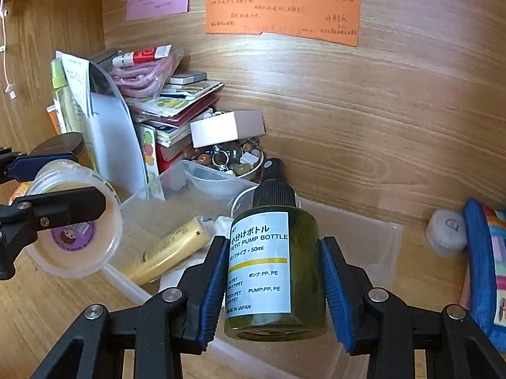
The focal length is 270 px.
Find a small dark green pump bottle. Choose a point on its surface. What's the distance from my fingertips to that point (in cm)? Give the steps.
Where the fingertips would meet: at (274, 253), depth ~ 12.9 cm
Small dark green pump bottle: at (275, 288), depth ~ 8.7 cm
Forward = object depth - fingertip depth = 8.7 - 12.9 = -4.2 cm
Right of the fingertips ~ 0.0 cm
Down from the fingertips ~ 0.1 cm
Total distance = sqrt(forward**2 + right**2 + down**2) = sqrt((-4.2)**2 + 0.0**2 + 0.1**2) = 4.2 cm
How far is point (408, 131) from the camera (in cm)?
29.2
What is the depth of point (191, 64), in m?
0.369
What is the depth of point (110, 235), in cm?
13.9
